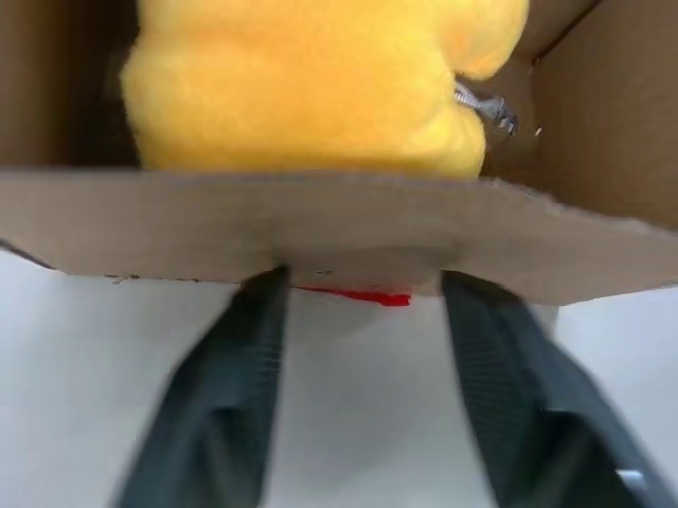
1. For the spot at 164,20 and the spot at 450,265, which is farther from the camera? Reply in plain English.
Looks like the spot at 450,265.
2. Between the spot at 362,48 and the spot at 501,295, how far is it? Reply in plain English.
That's roughly 51 mm.
3. Judging from the image, how far is the spot at 164,20 from the spot at 336,49? Reply in plain English.
31 mm or so.
4. What depth does the camera see the spot at 336,49 at? Reply in plain English.
71 mm or so.
5. distance camera the spot at 501,295
Reply in plain English.
Looks like 79 mm.
6. the depth at the spot at 362,48? Reply in plain English.
Looks like 71 mm.
7. What's the distance to the spot at 166,111 from the camera position? Reply in plain English.
The camera is 77 mm from the spot at 166,111.
8. What's the range from the camera to the spot at 282,341? Reply in plain English.
Somewhere near 84 mm.
